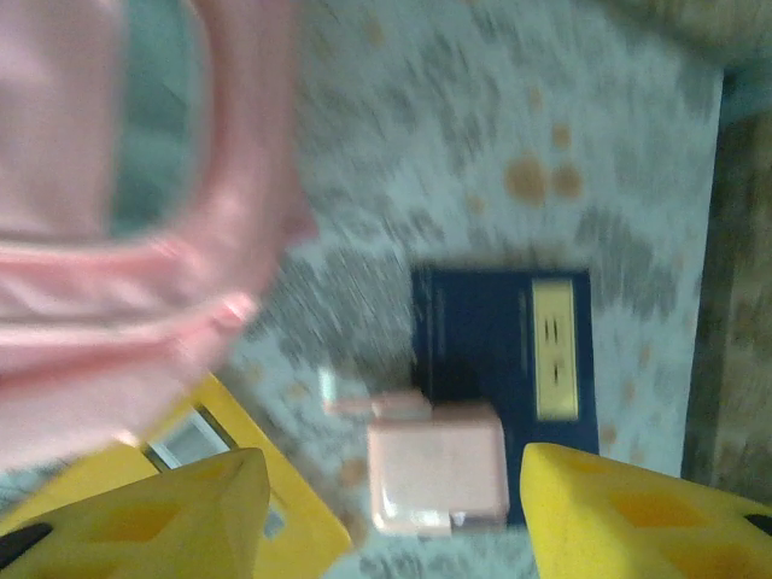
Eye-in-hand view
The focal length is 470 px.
Query: If the robot picked up the barcode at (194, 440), which way would it have to carry it in the image to reach the bag at (118, 313), down or up?
Result: Up
Query: Would the barcode have to shift to the right or to the left to be centred horizontally in the shot?
Result: Right
Query: which way should the bag at (118, 313) move sideways to be horizontally centered in the image? one word please.
Result: Right
